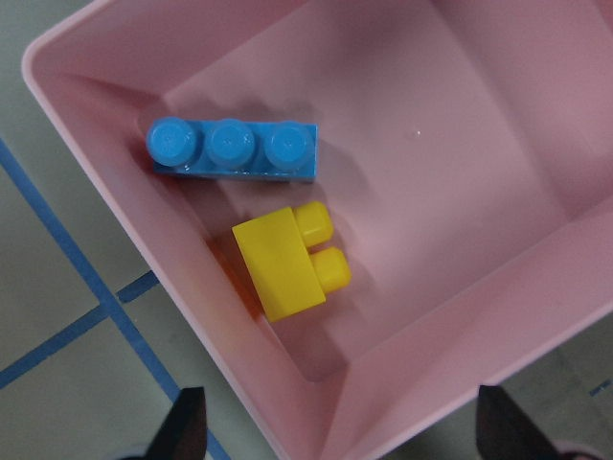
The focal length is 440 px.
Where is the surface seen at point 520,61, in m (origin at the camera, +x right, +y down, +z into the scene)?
(0.139, -0.112, 0.291)

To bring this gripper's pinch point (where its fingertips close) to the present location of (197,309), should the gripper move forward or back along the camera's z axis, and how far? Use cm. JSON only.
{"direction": "forward", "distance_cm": 4.7}

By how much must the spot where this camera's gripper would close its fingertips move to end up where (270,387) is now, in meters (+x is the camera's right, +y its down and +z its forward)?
(-0.032, 0.024, 0.071)

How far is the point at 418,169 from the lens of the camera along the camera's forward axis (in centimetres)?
29.9

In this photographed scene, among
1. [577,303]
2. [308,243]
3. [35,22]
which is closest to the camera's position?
[577,303]

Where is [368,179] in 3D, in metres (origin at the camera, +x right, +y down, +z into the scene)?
(0.040, -0.035, 0.298)

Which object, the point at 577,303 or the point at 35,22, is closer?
the point at 577,303

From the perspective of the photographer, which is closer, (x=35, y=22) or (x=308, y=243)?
(x=308, y=243)

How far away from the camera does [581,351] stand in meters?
0.31

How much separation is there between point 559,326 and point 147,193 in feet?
0.71

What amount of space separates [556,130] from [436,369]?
0.18 meters

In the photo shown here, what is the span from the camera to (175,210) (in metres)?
0.27

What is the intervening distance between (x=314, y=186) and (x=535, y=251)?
153 millimetres

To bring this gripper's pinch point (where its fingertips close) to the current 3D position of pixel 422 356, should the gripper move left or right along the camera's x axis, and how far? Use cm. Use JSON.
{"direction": "right", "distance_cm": 5.3}

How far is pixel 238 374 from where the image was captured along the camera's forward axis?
0.20 m

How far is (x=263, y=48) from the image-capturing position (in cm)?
29.2

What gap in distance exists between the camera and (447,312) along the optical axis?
288mm

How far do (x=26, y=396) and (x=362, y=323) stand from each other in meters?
0.24

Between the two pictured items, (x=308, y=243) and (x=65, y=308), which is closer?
(x=308, y=243)

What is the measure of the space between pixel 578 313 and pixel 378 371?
11.3 centimetres

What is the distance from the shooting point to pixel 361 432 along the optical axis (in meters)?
0.22

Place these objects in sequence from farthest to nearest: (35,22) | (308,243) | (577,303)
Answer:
1. (35,22)
2. (308,243)
3. (577,303)

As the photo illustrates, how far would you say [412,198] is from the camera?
30.0 cm

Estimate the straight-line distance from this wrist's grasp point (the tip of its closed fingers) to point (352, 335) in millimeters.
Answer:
143

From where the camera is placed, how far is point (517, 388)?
310 mm

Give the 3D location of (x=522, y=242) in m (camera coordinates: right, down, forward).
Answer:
(0.146, 0.008, 0.303)

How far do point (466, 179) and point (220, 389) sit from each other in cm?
22.1
